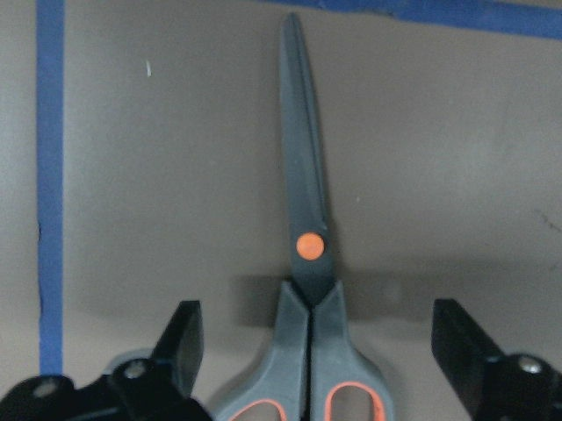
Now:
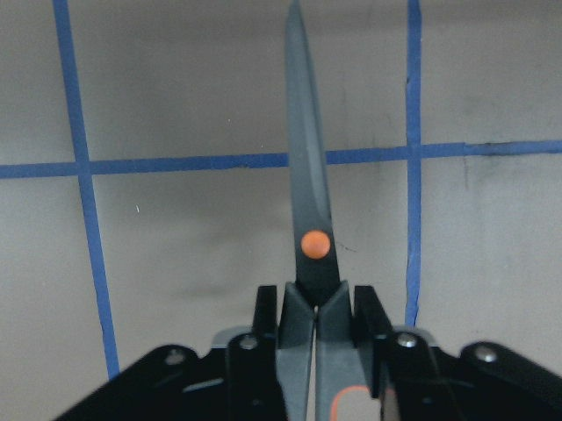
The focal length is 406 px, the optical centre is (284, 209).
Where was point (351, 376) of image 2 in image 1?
moved
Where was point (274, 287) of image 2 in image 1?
on the gripper
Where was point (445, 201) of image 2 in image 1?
out of view
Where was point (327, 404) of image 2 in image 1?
moved
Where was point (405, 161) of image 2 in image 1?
out of view
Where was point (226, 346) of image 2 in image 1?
on the gripper
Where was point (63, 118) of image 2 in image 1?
out of view
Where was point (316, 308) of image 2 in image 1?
moved
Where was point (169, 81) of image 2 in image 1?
out of view
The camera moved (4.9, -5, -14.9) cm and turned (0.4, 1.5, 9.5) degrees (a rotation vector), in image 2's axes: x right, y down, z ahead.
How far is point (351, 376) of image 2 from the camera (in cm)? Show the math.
Same point in image 1: it moved, so can't triangulate
Depth ≈ 14.2 cm
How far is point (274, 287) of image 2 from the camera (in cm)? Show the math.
Same point in image 1: it moves with the camera, so can't triangulate
Depth ≈ 14.6 cm
